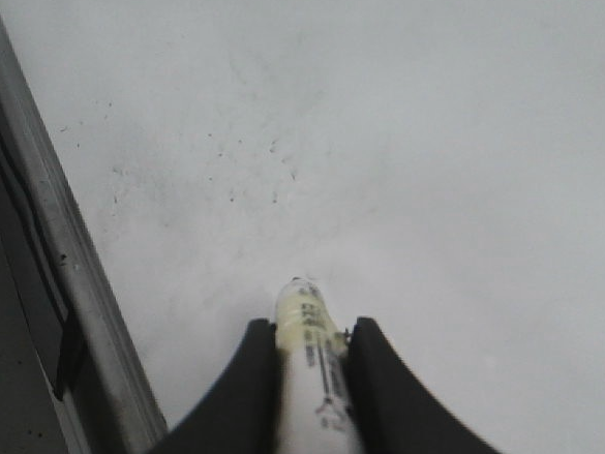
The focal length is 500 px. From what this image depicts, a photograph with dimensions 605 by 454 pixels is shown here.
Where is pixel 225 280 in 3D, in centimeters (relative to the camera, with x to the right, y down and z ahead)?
(-3.7, 2.6, 24.5)

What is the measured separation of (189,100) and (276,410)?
226 mm

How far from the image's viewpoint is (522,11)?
238 millimetres

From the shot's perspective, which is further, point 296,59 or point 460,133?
point 296,59

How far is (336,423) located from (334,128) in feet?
0.620

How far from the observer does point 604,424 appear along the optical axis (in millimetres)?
188

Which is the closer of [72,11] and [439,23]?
[439,23]

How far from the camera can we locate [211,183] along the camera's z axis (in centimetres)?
26.1

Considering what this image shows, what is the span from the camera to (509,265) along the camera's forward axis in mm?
211

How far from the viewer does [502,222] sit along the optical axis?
216mm

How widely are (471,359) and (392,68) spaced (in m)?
0.141

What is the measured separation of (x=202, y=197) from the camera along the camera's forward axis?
0.260m

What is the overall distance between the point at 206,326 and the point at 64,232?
3.79 inches

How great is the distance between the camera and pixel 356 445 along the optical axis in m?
0.068

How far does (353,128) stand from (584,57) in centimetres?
10.7

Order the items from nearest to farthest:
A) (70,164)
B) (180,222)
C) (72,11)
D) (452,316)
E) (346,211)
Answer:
(452,316)
(346,211)
(180,222)
(70,164)
(72,11)

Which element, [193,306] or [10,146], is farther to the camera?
[10,146]

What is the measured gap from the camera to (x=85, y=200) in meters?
0.279

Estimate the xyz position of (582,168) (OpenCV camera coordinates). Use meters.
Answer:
(0.118, -0.025, 0.212)

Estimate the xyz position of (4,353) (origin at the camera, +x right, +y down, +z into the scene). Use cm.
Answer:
(-64.6, 27.4, 113.0)

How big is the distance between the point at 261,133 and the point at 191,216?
0.055m

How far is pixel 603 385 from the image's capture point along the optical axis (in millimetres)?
191

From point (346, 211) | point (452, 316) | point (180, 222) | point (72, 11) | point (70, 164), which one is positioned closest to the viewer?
point (452, 316)
